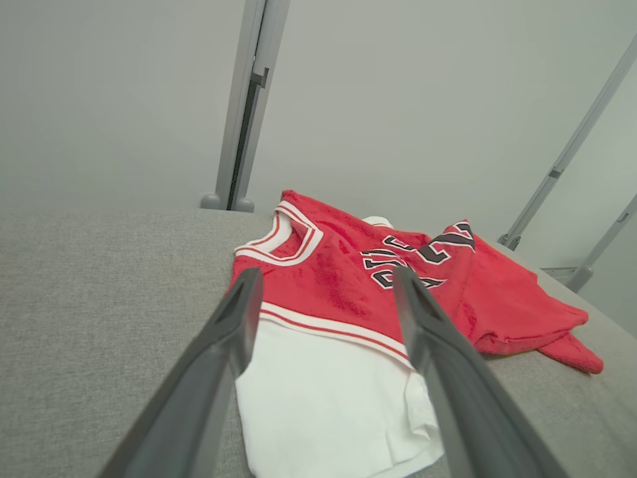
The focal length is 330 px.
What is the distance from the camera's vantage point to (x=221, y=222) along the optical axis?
367 millimetres

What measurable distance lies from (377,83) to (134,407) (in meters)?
0.705

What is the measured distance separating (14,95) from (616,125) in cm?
148.2

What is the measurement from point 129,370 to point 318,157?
61.9 cm

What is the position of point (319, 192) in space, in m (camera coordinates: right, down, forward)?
(0.004, -0.108, 0.777)

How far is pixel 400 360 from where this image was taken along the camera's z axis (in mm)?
220

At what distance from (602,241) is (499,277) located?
3.377 feet

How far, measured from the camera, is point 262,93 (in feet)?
2.049

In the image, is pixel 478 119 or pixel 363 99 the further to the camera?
pixel 478 119

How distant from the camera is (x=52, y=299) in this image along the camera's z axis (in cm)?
20.2

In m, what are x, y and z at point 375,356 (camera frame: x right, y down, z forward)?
(0.041, 0.083, 0.225)

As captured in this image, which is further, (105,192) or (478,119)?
(478,119)

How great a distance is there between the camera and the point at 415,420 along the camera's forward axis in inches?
7.45

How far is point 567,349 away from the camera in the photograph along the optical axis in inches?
11.91

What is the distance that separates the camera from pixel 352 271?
0.938ft

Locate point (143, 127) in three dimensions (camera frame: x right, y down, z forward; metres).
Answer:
(-0.300, -0.192, 0.577)

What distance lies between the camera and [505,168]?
0.968 meters

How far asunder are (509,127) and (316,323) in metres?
0.921

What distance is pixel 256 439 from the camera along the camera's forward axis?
160 mm

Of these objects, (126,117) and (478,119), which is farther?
(478,119)

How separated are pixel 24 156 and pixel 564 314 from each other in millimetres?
800

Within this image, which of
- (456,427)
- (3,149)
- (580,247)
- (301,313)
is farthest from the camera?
(580,247)

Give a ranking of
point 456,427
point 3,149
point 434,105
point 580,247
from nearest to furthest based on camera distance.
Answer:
point 456,427 < point 3,149 < point 434,105 < point 580,247
